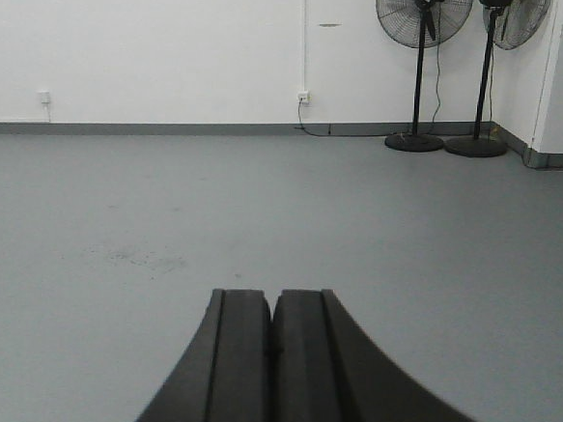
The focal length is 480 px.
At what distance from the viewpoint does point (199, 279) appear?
183.2cm

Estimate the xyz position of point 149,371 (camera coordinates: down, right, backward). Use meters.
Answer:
(0.460, -0.379, -1.389)

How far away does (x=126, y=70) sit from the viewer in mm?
3630

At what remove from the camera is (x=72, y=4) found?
11.321 ft

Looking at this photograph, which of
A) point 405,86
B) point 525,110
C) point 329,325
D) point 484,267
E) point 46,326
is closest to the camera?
point 329,325

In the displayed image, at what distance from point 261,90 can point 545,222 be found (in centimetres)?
216.0

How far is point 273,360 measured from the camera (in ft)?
0.352

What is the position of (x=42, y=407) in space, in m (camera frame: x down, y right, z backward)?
(0.517, -0.629, -1.272)

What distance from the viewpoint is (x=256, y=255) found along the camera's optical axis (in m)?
1.998

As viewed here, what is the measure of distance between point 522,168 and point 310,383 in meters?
3.166

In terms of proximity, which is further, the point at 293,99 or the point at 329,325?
the point at 293,99

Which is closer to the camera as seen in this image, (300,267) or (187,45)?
(300,267)

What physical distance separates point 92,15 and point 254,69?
124.5cm

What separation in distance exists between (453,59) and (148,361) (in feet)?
9.649

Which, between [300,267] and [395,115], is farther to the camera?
[395,115]

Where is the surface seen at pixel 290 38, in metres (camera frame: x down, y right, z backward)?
(-1.250, 0.063, -3.431)

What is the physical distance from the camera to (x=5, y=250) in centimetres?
207.8

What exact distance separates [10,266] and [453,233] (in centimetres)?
188.2

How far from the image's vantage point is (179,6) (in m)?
3.397

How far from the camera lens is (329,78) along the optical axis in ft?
11.567

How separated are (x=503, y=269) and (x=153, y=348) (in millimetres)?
1315

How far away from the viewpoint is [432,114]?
355.2cm

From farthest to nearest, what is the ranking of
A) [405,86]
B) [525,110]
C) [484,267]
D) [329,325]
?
[405,86] → [525,110] → [484,267] → [329,325]
